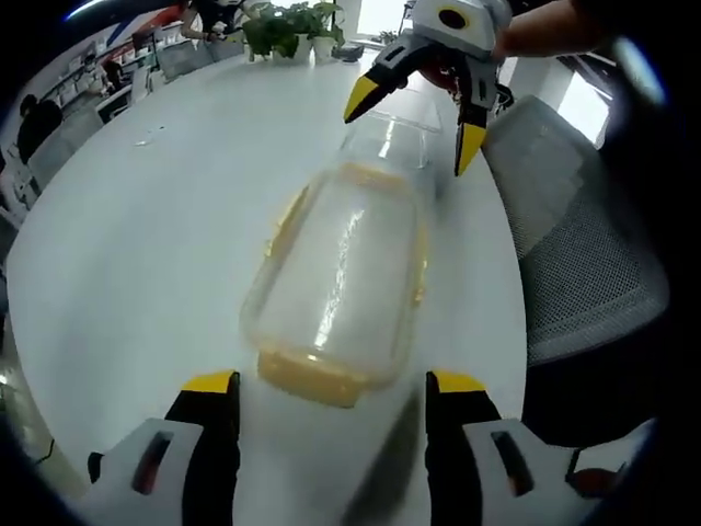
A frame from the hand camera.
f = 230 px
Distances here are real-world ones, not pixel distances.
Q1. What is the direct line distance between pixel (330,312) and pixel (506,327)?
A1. 145 millimetres

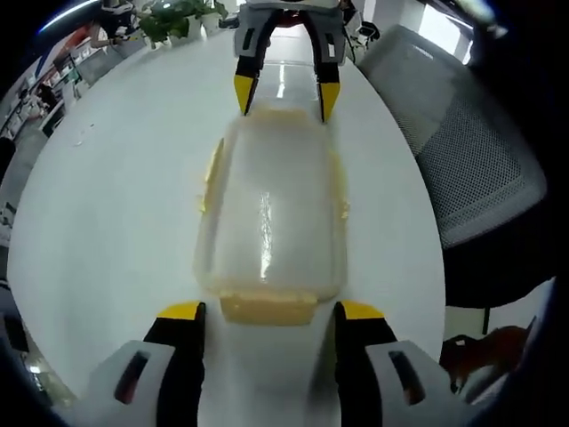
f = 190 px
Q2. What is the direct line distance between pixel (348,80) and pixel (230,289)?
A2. 364 millimetres

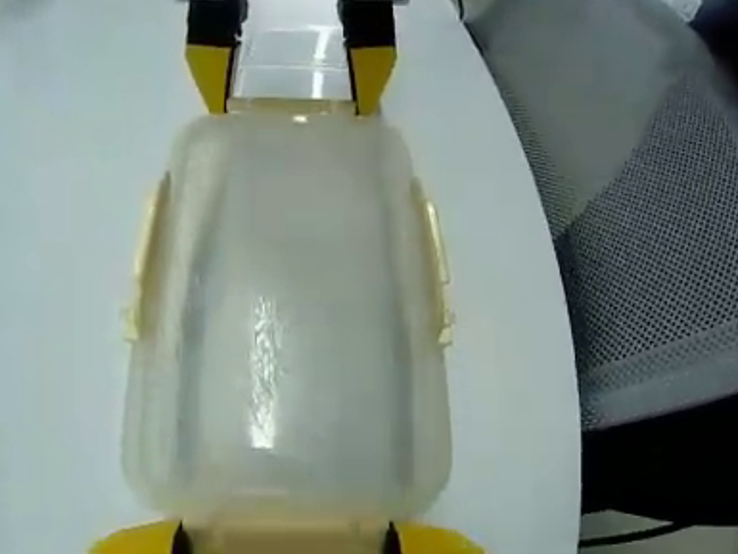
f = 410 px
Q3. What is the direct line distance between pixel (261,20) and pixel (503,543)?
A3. 468 millimetres

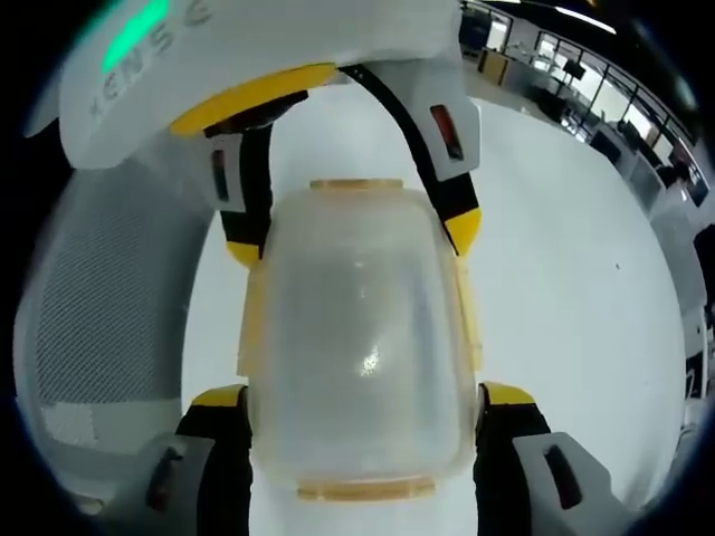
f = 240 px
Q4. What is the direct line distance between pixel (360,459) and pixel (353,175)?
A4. 266 millimetres

